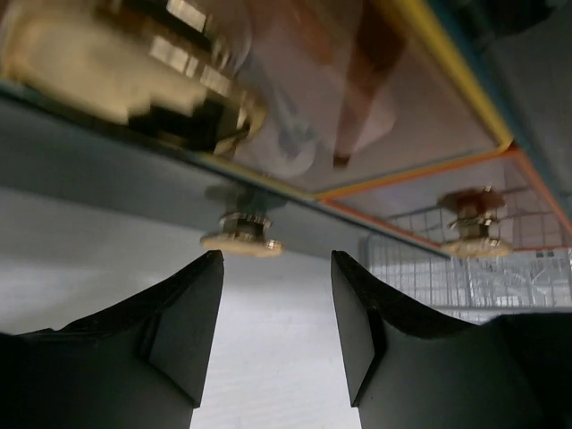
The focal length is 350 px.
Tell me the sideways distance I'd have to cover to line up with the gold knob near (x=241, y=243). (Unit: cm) 1.5 to the left
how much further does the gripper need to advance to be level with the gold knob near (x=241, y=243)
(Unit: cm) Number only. 0.9
